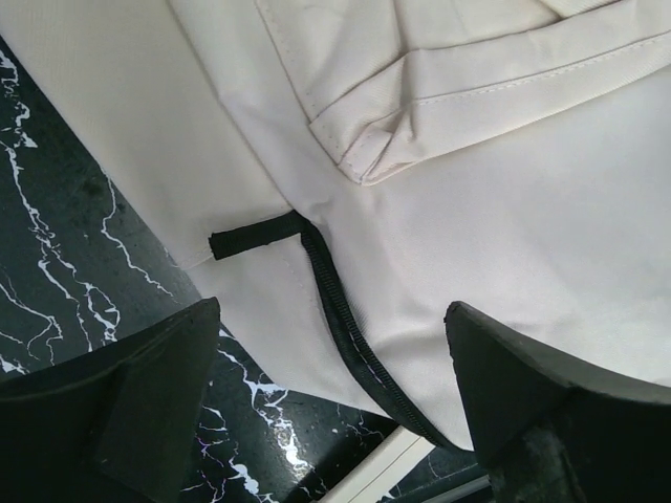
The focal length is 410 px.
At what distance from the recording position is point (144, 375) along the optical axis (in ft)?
0.30

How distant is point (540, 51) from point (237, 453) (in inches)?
10.61

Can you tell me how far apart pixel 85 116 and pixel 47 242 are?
0.243 ft

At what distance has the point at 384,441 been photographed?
0.26 metres

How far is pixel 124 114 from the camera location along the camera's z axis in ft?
0.49

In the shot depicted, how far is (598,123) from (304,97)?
0.14 m

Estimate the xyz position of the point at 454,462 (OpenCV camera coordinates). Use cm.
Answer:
(8.5, 15.0, 29.3)

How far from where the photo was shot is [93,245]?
19.1cm

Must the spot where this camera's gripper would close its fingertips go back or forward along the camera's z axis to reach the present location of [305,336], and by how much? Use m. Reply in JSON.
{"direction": "forward", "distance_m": 0.046}

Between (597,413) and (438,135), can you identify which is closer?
(597,413)

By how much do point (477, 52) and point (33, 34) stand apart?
16.6cm

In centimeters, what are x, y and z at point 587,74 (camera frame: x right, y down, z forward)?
(11.4, -8.2, 18.4)

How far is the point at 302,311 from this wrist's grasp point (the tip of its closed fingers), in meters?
0.05

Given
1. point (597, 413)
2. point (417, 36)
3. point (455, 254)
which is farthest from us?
point (455, 254)

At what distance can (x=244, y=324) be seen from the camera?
7.40 inches

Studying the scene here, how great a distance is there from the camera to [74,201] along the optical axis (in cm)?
18.3

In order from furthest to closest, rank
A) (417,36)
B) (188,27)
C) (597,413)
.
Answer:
(417,36) > (188,27) > (597,413)

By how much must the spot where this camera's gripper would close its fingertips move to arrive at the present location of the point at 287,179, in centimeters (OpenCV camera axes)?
(-1.9, -5.1, 2.2)

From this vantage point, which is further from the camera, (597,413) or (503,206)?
(503,206)

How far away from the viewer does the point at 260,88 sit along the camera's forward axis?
0.16m

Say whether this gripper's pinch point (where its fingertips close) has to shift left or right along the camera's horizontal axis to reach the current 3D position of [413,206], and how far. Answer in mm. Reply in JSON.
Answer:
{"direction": "right", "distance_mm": 37}

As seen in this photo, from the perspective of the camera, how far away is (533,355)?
0.295 ft

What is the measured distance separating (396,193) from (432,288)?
0.05m

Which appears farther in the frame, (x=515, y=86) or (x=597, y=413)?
(x=515, y=86)

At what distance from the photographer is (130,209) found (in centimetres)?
18.9

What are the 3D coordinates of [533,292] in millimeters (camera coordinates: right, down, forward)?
(98, 19, 203)

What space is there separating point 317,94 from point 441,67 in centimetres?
5.5
